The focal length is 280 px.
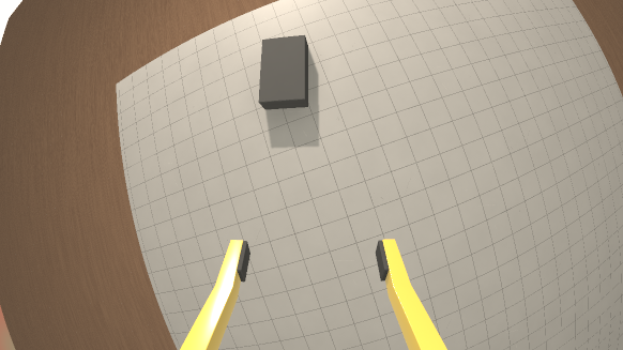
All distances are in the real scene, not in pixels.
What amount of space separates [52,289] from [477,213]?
9.345 feet

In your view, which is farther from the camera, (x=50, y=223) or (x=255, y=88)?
(x=50, y=223)

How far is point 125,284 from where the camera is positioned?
1406mm

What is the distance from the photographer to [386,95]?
1.271 feet

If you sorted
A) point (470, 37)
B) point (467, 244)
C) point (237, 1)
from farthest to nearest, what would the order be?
point (237, 1) → point (470, 37) → point (467, 244)

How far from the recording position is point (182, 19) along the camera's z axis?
4.991ft

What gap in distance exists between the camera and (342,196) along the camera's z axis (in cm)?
38.3

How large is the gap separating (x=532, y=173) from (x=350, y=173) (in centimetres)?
29.5

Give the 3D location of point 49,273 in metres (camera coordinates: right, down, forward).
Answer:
(-2.210, 0.846, 1.533)

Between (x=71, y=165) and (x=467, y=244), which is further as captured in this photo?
(x=71, y=165)

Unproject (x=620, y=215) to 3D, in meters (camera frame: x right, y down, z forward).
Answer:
(0.603, 0.084, 0.303)

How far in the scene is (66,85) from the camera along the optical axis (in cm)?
166.4

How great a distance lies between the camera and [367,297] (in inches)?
14.37

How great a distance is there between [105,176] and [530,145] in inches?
80.49

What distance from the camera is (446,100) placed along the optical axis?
375 millimetres

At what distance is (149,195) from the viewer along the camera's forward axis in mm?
426

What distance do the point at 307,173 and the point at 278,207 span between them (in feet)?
0.20
